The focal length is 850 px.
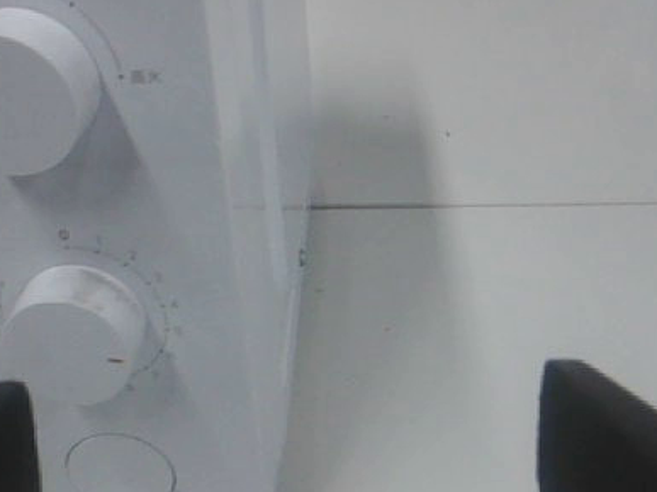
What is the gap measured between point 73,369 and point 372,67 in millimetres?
479

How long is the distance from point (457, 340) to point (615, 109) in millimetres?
278

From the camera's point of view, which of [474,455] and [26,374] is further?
[474,455]

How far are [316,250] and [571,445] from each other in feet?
1.13

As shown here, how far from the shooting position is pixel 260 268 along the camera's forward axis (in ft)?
0.93

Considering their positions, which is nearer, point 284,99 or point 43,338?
point 43,338

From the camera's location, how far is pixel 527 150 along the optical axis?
547mm

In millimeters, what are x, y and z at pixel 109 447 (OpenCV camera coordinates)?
(-69, 63, 266)

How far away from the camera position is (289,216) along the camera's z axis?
368mm

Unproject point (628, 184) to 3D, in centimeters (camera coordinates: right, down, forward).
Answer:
(17.6, -3.7, 51.4)

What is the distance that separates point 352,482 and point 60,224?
16.4 centimetres

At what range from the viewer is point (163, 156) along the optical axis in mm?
214

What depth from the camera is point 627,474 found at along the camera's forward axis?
0.10 meters

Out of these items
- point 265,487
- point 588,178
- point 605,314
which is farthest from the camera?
point 588,178

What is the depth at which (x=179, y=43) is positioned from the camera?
0.20 meters

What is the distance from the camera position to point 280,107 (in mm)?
340

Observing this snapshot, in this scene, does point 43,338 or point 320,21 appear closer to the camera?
point 43,338

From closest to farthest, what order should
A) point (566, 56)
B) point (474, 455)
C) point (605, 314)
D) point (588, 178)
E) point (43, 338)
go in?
point (43, 338) < point (474, 455) < point (605, 314) < point (588, 178) < point (566, 56)

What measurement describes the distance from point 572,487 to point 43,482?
21.0 cm

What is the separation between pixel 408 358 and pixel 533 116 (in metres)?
0.27

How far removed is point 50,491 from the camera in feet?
0.91

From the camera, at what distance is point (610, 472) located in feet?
0.33

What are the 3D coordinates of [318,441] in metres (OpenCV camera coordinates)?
(-0.004, 0.079, 0.347)
